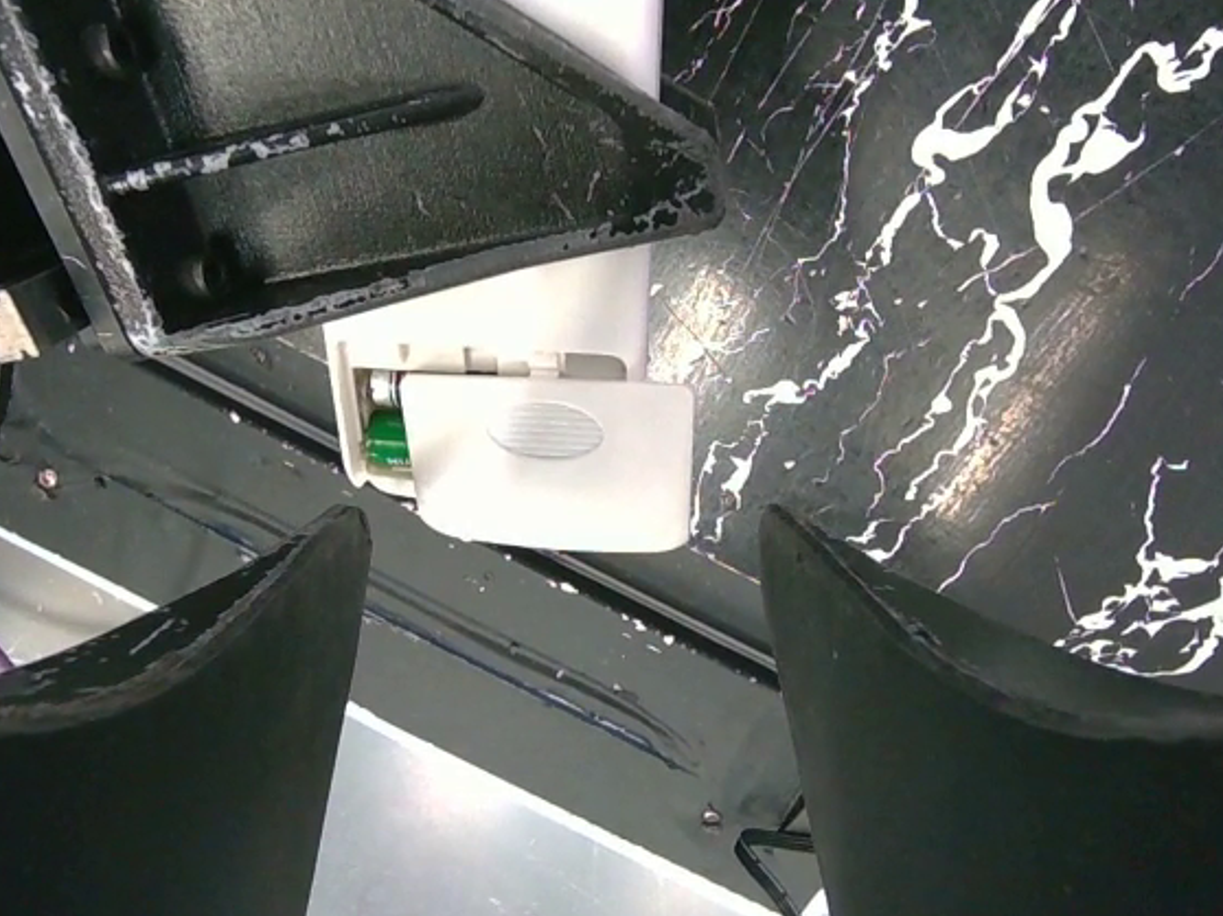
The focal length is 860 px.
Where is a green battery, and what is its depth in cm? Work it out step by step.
Location: (384, 437)
Opposite edges: (386, 410), (386, 467)
Size in pixels = 467 - 410 = 57 px
True size ≈ 1.0 cm
Depth = focal length × true size / size in pixels = 860 × 1.0 / 57 = 15.1 cm
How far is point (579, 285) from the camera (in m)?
0.131
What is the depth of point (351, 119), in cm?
11.1
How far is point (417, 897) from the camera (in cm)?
47.1
